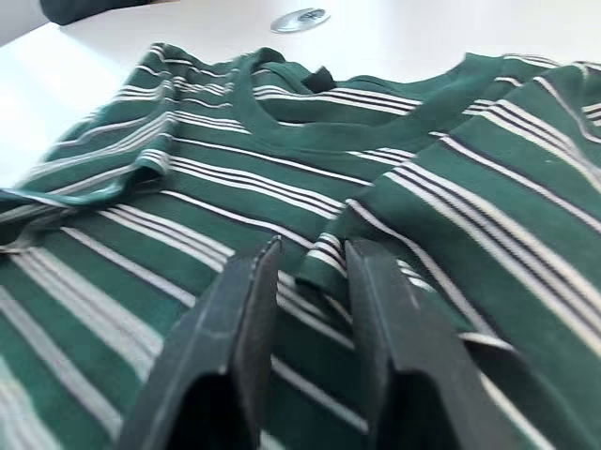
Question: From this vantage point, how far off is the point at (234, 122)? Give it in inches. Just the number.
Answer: 6.4

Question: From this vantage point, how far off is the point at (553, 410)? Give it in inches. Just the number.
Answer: 2.4

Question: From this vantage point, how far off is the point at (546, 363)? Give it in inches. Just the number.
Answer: 2.6

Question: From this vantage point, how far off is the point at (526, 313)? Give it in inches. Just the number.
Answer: 2.9

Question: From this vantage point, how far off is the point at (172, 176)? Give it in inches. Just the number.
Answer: 5.6

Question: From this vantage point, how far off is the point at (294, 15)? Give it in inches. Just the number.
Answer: 11.7

